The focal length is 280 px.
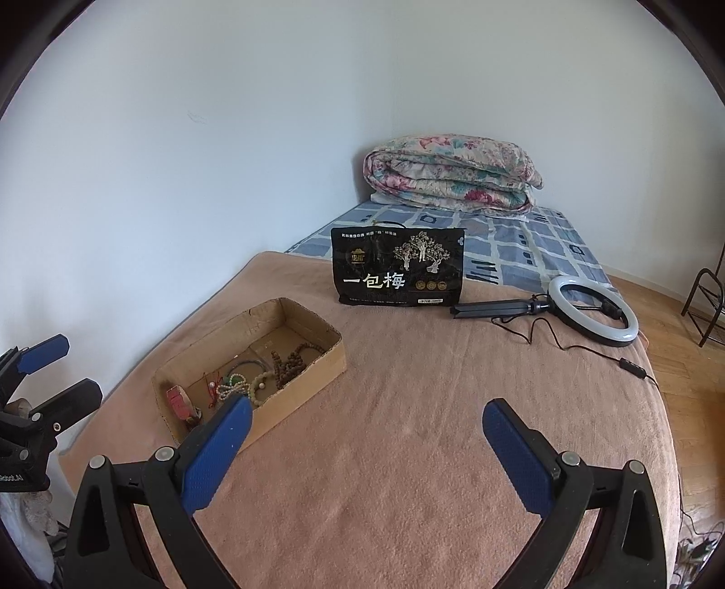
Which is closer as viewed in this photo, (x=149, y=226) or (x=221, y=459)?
(x=221, y=459)

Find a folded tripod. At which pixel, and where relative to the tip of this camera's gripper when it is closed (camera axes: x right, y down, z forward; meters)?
(498,309), offset (0.243, -0.047, 0.341)

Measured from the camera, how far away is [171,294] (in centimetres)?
48.9

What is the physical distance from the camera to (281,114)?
634 mm

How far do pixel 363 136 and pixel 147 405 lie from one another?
1.29m

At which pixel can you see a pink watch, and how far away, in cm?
(181, 403), 28.8 cm

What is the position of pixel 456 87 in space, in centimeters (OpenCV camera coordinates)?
(49.2, -122.9, 107.0)

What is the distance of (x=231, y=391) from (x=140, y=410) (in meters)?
0.19

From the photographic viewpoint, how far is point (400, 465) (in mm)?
281

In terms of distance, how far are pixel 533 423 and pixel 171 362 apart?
1.710ft

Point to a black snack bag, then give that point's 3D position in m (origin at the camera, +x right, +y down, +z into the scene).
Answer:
[399,267], at (0.061, -0.084, 0.493)

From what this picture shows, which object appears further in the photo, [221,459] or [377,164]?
[377,164]

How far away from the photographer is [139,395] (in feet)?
1.16

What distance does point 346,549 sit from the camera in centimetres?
20.4

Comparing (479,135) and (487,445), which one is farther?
(479,135)

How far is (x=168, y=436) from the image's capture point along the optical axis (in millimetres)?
302

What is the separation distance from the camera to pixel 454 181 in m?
1.01

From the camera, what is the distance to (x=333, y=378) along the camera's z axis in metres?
0.39

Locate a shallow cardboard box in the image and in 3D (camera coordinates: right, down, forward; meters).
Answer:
[313, 367], at (-0.064, 0.065, 0.334)

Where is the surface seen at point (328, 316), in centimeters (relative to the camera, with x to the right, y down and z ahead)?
(-6.8, 0.4, 51.2)

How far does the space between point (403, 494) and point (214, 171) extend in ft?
2.30
